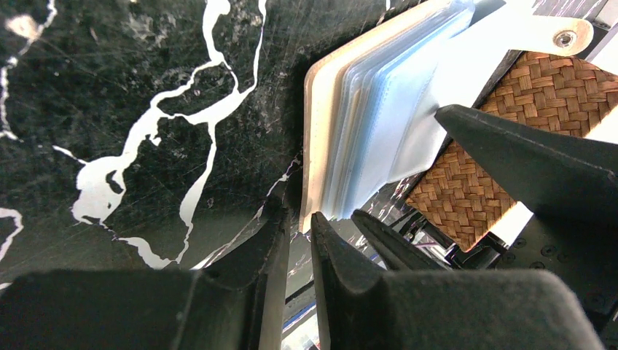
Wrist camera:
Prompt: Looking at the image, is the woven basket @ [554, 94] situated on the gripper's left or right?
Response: right

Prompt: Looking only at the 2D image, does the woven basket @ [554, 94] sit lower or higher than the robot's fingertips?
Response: higher

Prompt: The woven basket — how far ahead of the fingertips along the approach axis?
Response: 13.2 cm

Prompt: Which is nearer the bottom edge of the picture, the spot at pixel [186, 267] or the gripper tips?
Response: the spot at pixel [186, 267]

